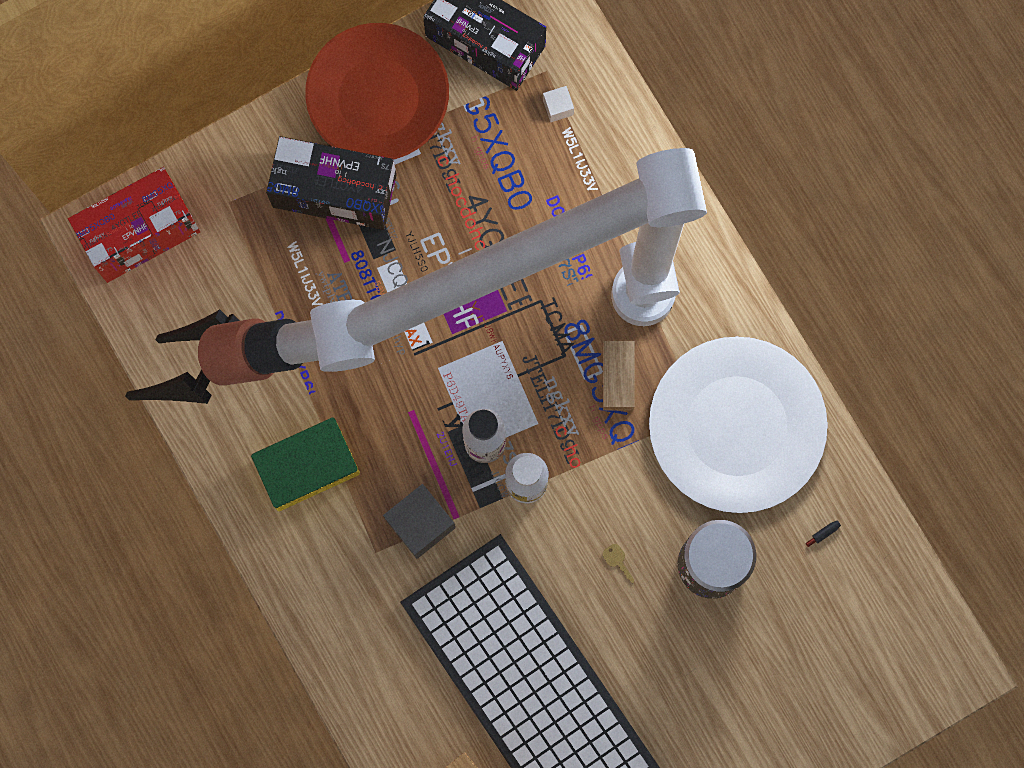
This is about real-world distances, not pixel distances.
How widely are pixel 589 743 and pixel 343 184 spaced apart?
651mm

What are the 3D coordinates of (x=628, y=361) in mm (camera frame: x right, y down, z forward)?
(126, -24, 2435)

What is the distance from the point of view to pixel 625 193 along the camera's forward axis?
200.7 centimetres

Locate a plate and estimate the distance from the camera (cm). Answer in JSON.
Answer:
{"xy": [738, 424], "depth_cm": 244.5}

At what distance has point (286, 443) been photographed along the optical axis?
2407 mm

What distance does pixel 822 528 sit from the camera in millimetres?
2423

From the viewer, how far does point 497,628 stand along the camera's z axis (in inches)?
94.32

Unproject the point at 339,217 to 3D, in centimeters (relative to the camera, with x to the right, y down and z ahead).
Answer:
(-18.9, -18.2, 246.9)

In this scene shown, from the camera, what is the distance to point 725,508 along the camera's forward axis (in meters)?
2.416

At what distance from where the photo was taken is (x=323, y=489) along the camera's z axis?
2422 millimetres

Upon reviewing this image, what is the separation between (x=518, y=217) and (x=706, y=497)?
14.66 inches

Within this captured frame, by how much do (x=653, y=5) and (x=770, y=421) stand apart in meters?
1.227

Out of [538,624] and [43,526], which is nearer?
[538,624]

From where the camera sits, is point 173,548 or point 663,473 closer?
point 663,473

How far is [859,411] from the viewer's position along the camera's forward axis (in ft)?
11.126

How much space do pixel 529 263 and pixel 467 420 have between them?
1.097 feet

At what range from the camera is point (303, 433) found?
240.8 centimetres

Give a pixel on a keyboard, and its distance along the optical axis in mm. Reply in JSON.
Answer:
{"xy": [521, 667], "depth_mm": 2389}

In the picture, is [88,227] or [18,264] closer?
[88,227]
